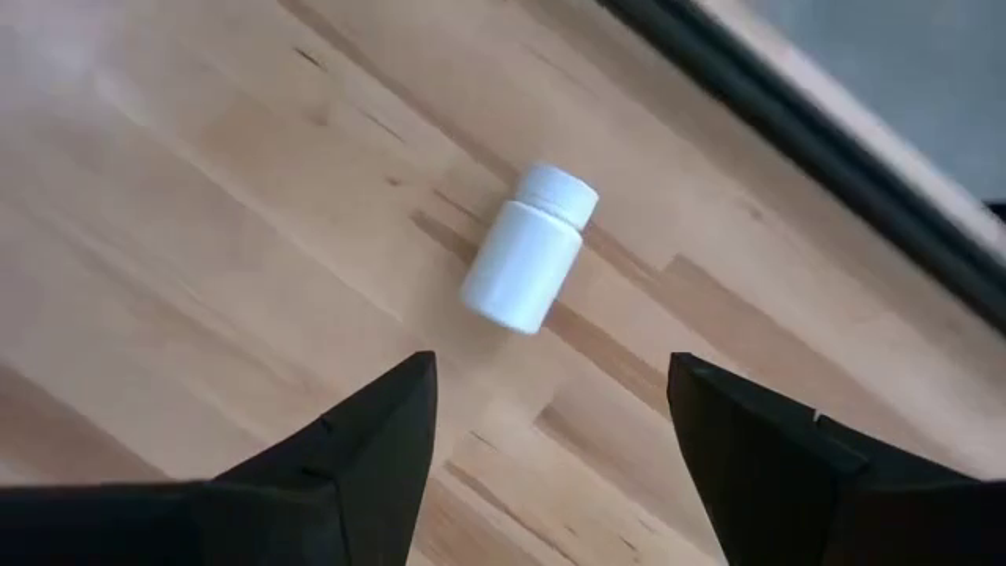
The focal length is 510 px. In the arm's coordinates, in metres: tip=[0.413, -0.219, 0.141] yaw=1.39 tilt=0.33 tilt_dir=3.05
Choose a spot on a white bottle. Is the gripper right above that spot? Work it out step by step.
White bottle: pixel (532, 242)
Going straight down, the gripper lands at: (544, 318)
Gap right in the image ≈ -0.006 m
Gap up in the image ≈ 0.032 m
Image right, in the arm's axes = (cos(yaw), sin(yaw)) = (cos(1.39), sin(1.39)) = (0.180, 0.984)
Image up, in the arm's axes = (-sin(yaw), cos(yaw)) = (-0.984, 0.180)
Move = gap right × image right + gap up × image up = -0.006 × (0.180, 0.984) + 0.032 × (-0.984, 0.180) = (-0.033, 0.000) m
New position = tip + move = (0.413, -0.219) + (-0.033, 0.000) = (0.380, -0.219) m
Distance to move = √((-0.033)² + 0.000²) = 0.033 m
Lined up (within 0.02 m)? 0.033 ≥ 0.02, so no
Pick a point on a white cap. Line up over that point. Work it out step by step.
White cap: pixel (554, 191)
Going straight down, the gripper lands at: (544, 318)
Gap right in the image ≈ 0.003 m
Gap up in the image ≈ 0.054 m
Image right, in the arm's axes = (cos(yaw), sin(yaw)) = (cos(1.39), sin(1.39)) = (0.180, 0.984)
Image up, in the arm's axes = (-sin(yaw), cos(yaw)) = (-0.984, 0.180)
Move = gap right × image right + gap up × image up = 0.003 × (0.180, 0.984) + 0.054 × (-0.984, 0.180) = (-0.053, 0.013) m
New position = tip + move = (0.413, -0.219) + (-0.053, 0.013) = (0.360, -0.206) m
Distance to move = √((-0.053)² + 0.013²) = 0.055 m
Lined up to begin with (within 0.02 m)? 0.055 ≥ 0.02, so no
